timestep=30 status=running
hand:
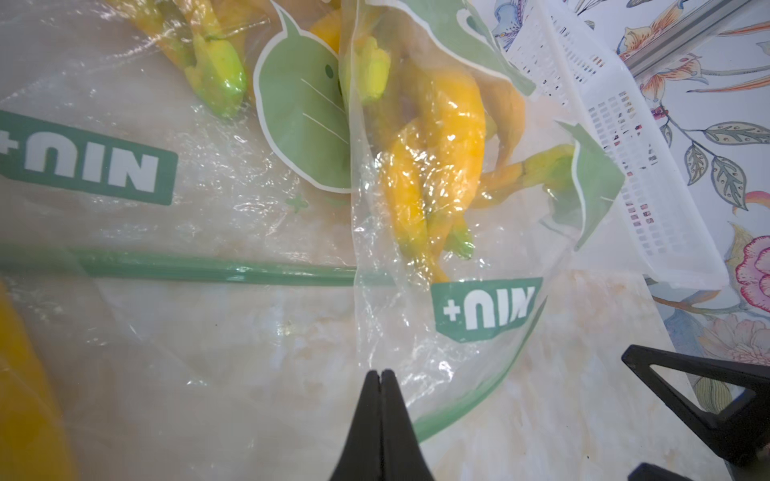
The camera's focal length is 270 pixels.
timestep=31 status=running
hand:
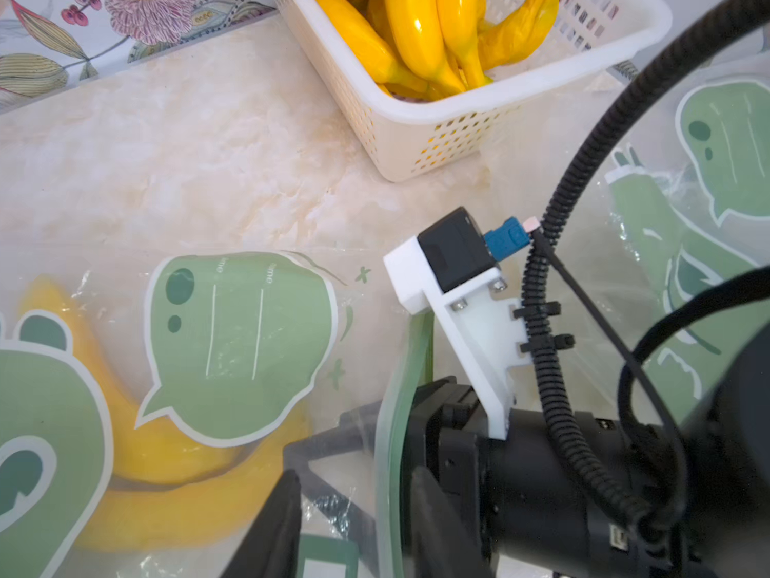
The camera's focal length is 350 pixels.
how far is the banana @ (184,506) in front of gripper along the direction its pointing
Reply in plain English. Estimated 6.8 centimetres.
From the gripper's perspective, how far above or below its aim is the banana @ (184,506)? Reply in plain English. Nudge it 11.1 centimetres down.
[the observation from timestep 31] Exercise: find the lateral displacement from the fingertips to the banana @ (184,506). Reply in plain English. Around 10.3 centimetres to the left.
